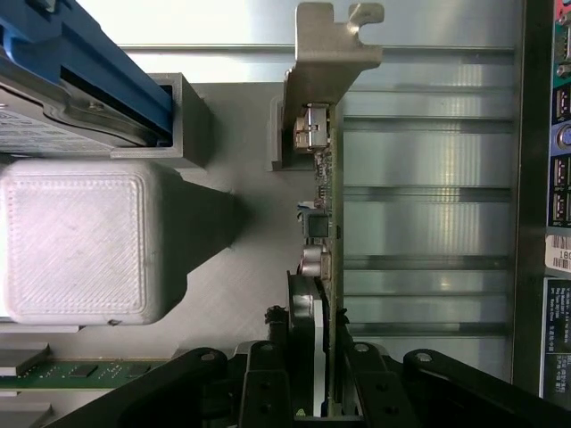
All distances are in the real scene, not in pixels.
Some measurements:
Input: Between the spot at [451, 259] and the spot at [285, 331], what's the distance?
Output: 12.3 centimeters.
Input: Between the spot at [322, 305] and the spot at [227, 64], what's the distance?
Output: 14.7 centimeters.
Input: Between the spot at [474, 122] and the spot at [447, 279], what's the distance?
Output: 9.2 centimeters.
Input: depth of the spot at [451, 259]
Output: 20.3 centimeters.
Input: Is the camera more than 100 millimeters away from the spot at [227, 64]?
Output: Yes.
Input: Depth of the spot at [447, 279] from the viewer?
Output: 20.4 centimeters.
